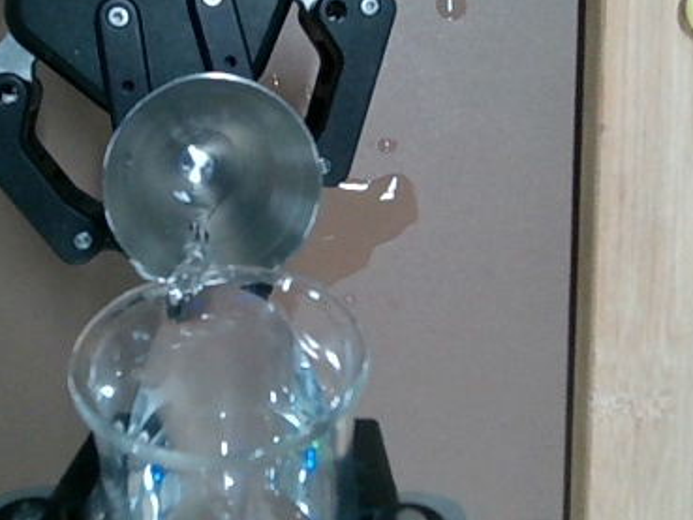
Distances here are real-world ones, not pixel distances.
Operator: Please determine how far apart the spot at pixel <132, 310> and the spot at pixel <121, 385> are.
Robot: 0.015m.
Operator: What is the Euclidean distance between the spot at pixel <181, 62> and the spot at pixel <415, 32>?
Robot: 0.144m.
Operator: What depth does the camera see the spot at pixel <215, 188> at?
Robot: 0.159m.
Operator: Checking: how far is the spot at pixel <568, 427> from my camera right now?
Robot: 0.319m.
Operator: Is the spot at pixel <583, 220> more in the foreground than the spot at pixel <121, 385>? Answer yes or no.
Robot: No.
Operator: What distance is the spot at pixel <181, 62> from the camera at?
Robot: 0.166m.
Operator: How much distance lies between the spot at pixel <568, 427> and the spot at pixel <215, 188>, point to point?
Robot: 0.218m.
